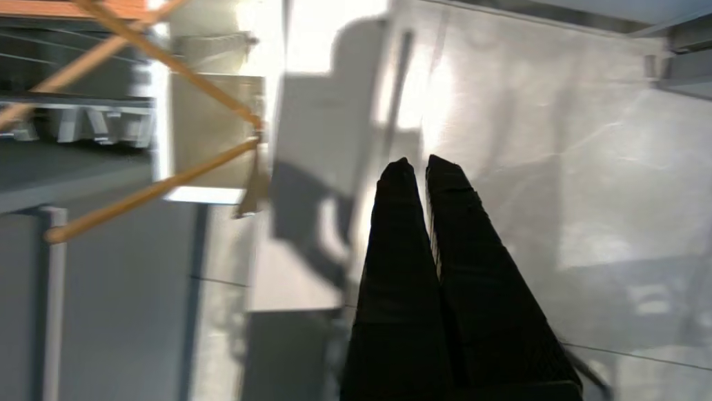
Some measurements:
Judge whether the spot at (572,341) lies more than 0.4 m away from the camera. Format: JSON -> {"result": true}
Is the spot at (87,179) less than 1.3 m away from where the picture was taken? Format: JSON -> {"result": true}
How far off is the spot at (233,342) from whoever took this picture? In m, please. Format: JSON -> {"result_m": 0.919}
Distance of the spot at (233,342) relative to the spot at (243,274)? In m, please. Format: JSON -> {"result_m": 0.149}
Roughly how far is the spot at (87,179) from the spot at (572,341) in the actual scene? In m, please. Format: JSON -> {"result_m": 0.901}
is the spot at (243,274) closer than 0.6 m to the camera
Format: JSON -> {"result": false}
